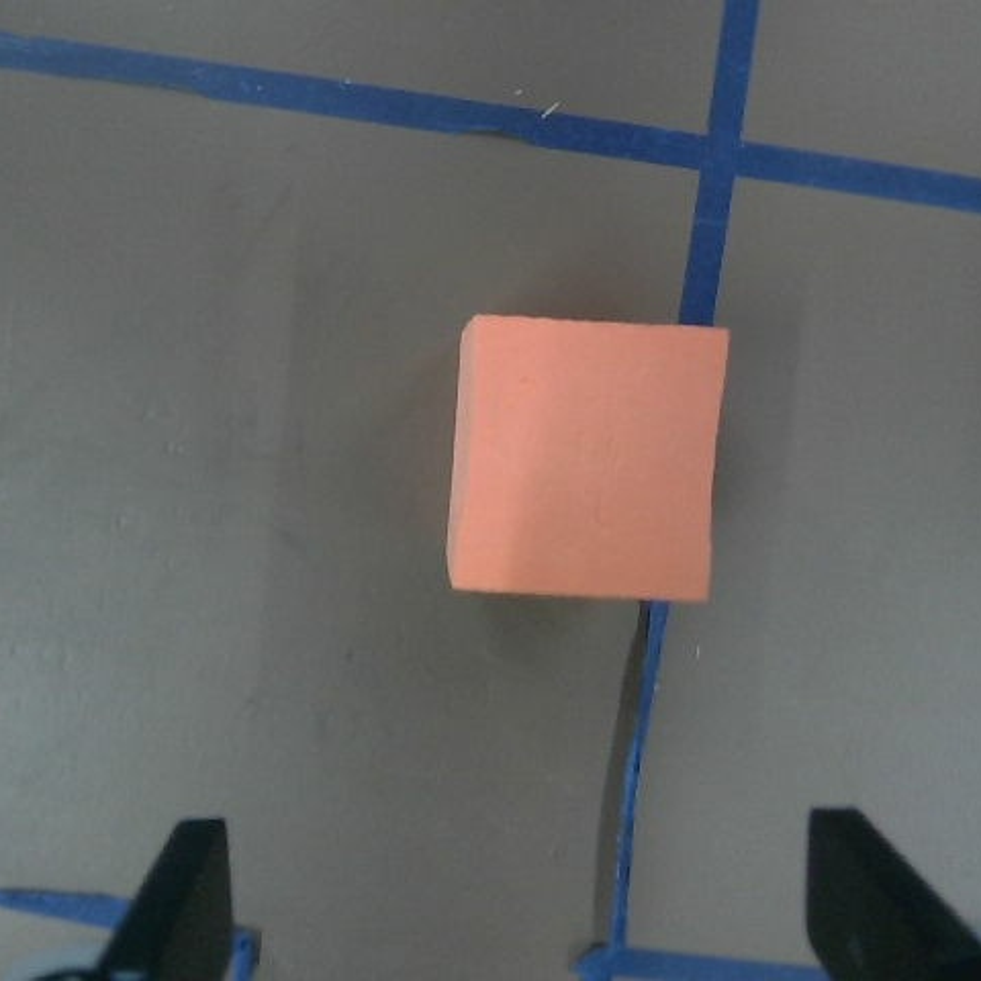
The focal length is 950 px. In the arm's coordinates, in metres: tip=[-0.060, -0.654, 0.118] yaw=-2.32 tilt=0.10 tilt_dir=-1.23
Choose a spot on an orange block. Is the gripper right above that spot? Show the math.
Orange block: at (585, 419)
Where the gripper would land: (468, 684)
Gap right in the picture ≈ 0.024 m
Gap up in the picture ≈ 0.073 m
Picture right, in the arm's axes = (cos(yaw), sin(yaw)) = (cos(-2.32), sin(-2.32)) = (-0.681, -0.732)
Picture up, in the arm's axes = (-sin(yaw), cos(yaw)) = (0.732, -0.681)
Move = gap right × picture right + gap up × picture up = 0.024 × (-0.681, -0.732) + 0.073 × (0.732, -0.681) = (0.037, -0.067) m
Target = tip + move = (-0.060, -0.654) + (0.037, -0.067) = (-0.023, -0.721) m
Distance to move = √(0.037² + (-0.067)²) = 0.077 m
Lined up (within 0.02 m)? 0.077 ≥ 0.02, so no
